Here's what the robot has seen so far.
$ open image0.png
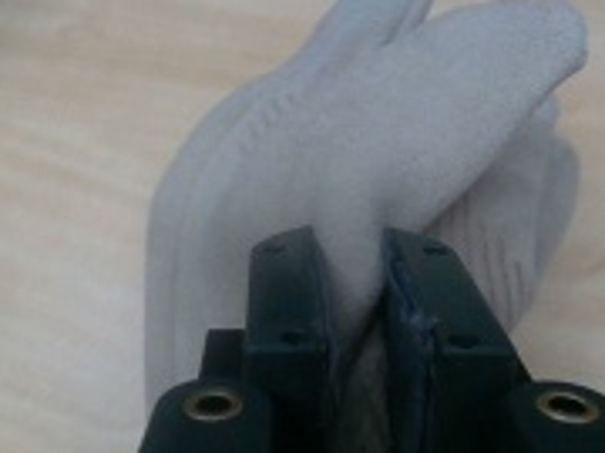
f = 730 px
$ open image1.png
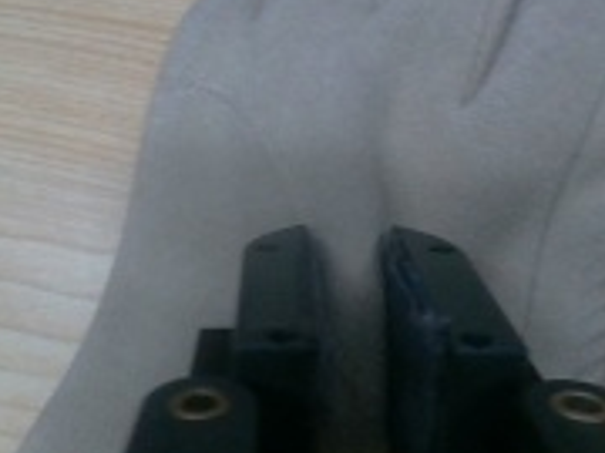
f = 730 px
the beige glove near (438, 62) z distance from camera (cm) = 12.2
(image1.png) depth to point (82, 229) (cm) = 14.4
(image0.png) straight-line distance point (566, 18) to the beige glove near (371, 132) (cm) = 5.7
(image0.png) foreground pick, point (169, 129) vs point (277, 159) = point (277, 159)
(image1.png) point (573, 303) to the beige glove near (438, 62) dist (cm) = 4.5
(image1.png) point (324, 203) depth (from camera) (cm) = 10.9
